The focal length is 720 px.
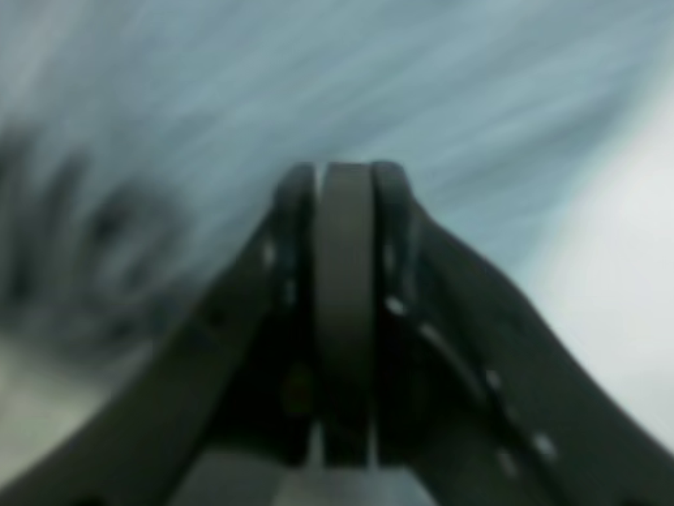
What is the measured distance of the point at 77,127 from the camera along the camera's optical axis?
0.596ft

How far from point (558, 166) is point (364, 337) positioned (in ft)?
0.312

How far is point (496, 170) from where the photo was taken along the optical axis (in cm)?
16.8

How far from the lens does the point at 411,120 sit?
167 millimetres

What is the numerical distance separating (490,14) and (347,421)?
111 mm

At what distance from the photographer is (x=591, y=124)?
6.45 inches

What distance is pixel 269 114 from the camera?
0.556 ft

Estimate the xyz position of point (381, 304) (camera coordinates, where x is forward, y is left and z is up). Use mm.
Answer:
(92, -6, -7)

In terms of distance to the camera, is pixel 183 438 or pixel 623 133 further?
pixel 623 133

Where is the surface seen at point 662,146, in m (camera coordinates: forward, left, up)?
(0.162, -0.077, 0.025)

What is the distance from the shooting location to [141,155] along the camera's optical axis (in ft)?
0.580

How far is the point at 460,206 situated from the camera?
6.65 inches

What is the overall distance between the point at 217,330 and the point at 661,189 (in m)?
0.124

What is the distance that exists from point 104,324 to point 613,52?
0.140 metres

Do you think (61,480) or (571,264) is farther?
(571,264)

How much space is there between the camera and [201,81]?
173 mm

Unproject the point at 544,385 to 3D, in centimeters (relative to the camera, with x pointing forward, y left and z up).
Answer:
(7.0, -2.1, -1.3)

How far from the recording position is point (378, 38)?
0.168 meters

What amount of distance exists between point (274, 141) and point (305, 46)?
0.078 ft

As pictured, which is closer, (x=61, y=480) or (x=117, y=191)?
(x=61, y=480)
